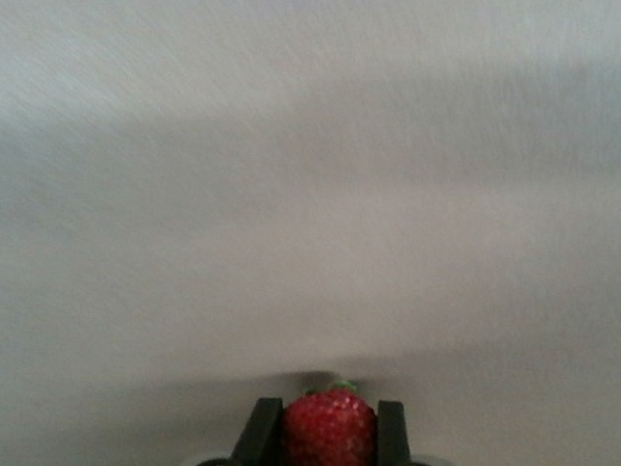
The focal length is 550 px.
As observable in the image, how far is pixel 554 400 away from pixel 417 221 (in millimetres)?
75

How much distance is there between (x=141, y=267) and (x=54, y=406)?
0.054 meters

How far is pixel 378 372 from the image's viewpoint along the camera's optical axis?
16.6 cm

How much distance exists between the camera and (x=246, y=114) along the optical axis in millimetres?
149

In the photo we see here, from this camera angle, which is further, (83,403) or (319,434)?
(83,403)

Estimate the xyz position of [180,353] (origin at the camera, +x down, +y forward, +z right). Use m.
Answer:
(0.036, 0.167, -0.039)

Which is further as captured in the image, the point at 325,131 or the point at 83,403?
the point at 83,403

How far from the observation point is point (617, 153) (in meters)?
0.147

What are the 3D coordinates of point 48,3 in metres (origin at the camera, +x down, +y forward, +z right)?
(-0.058, 0.145, -0.066)

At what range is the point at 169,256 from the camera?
159 millimetres

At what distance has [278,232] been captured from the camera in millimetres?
156

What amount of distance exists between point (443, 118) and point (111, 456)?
0.477ft

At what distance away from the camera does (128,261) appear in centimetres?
16.0

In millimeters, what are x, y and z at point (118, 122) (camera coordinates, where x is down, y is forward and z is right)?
(-29, 151, -51)

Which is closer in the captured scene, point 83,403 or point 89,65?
point 89,65

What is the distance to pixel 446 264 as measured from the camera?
0.157m

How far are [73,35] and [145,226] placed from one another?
0.171ft

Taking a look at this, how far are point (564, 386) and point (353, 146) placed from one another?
101mm

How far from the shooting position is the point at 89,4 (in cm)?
14.4

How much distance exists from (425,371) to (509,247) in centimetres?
4.6

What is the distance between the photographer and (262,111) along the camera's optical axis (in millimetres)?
149
